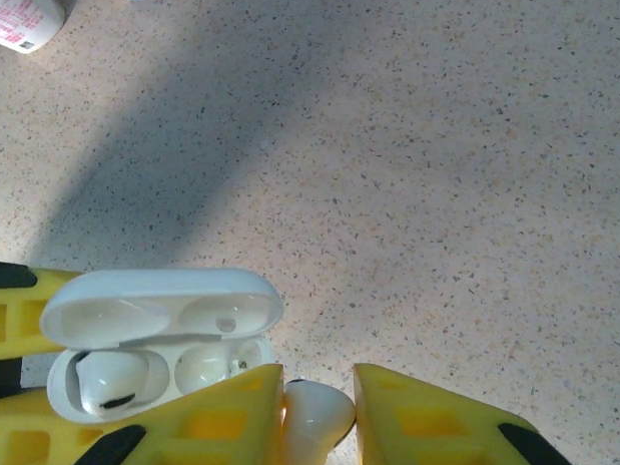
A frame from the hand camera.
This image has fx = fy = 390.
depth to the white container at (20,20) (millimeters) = 345
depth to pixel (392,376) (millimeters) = 82
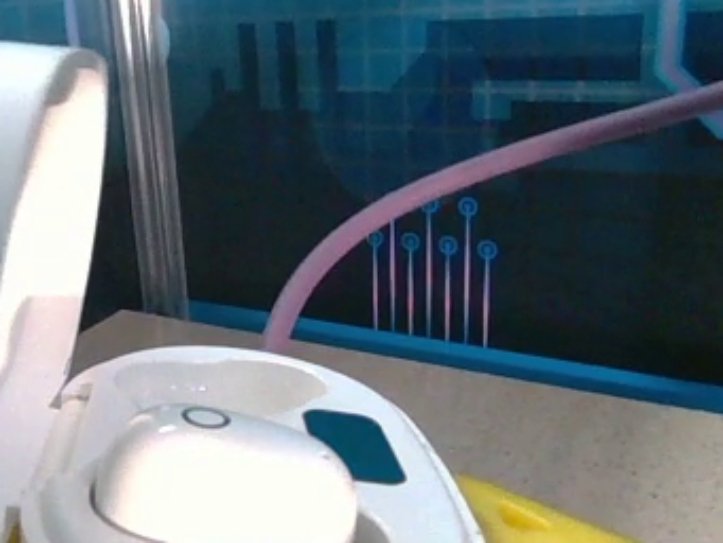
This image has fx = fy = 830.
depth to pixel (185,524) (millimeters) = 62
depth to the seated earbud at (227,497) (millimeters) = 63
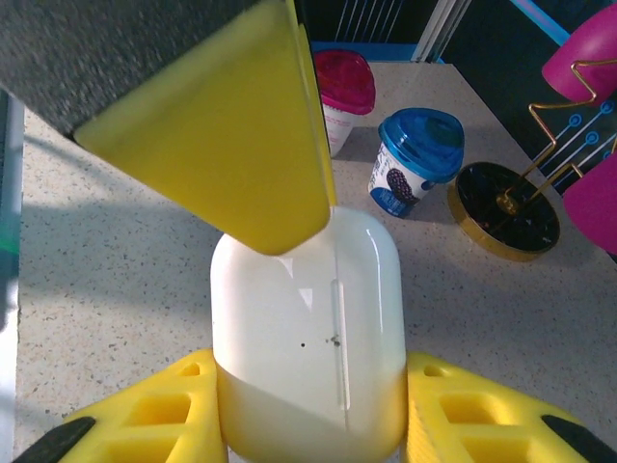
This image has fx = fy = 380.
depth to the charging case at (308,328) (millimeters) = 79
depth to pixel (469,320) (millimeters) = 415
